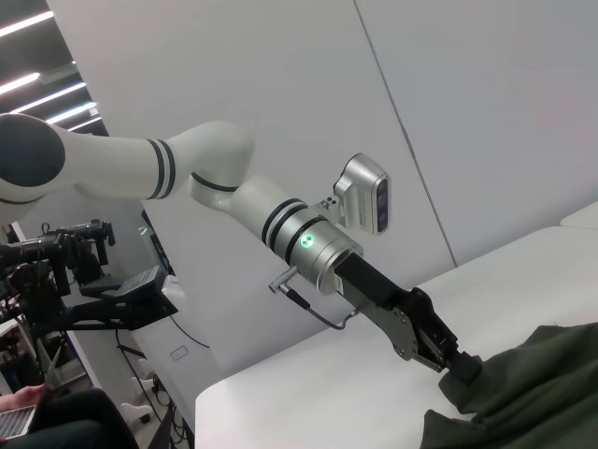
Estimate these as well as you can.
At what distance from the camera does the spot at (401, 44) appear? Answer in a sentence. The spot at (401, 44) has a depth from the camera of 85.0 cm.
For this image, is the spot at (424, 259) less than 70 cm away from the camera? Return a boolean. false
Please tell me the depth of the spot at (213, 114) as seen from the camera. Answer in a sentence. Along the camera's viewing axis, the spot at (213, 114) is 81.1 cm out.
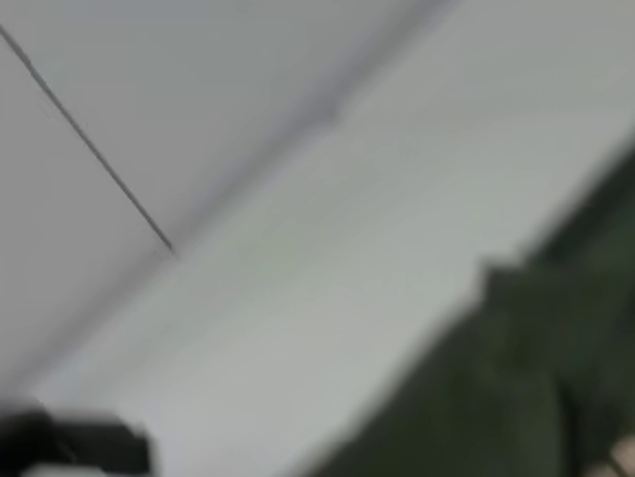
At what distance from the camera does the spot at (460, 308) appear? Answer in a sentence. The spot at (460, 308) has a depth from the camera of 68.3 cm.
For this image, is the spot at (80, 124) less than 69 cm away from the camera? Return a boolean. false
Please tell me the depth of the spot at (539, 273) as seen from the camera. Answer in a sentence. Along the camera's viewing axis, the spot at (539, 273) is 61.1 cm out.
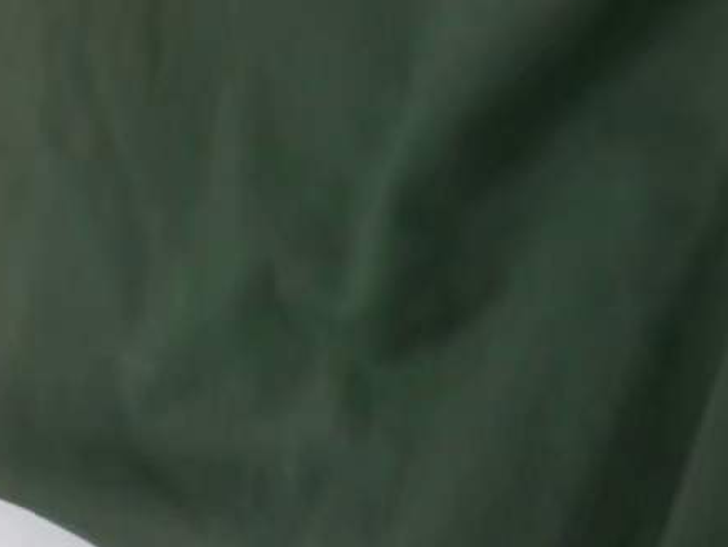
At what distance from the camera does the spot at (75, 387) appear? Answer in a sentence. The spot at (75, 387) has a depth from the camera of 23.9 cm.
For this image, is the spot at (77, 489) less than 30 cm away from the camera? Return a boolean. true
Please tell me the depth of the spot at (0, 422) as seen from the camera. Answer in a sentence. Along the camera's viewing axis, the spot at (0, 422) is 24.7 cm out.
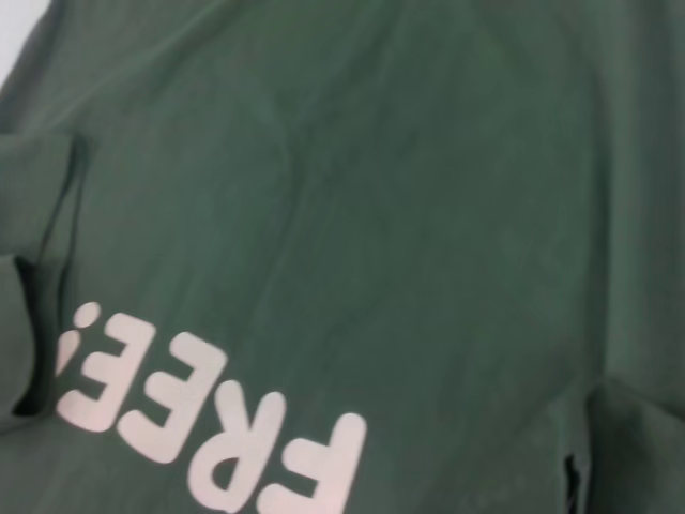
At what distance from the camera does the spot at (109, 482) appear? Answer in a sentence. The spot at (109, 482) has a depth from the camera of 28.2 cm.
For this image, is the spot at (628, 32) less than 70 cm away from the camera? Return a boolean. true
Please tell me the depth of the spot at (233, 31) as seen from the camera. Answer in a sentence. Along the camera's viewing axis, the spot at (233, 31) is 37.2 cm out.
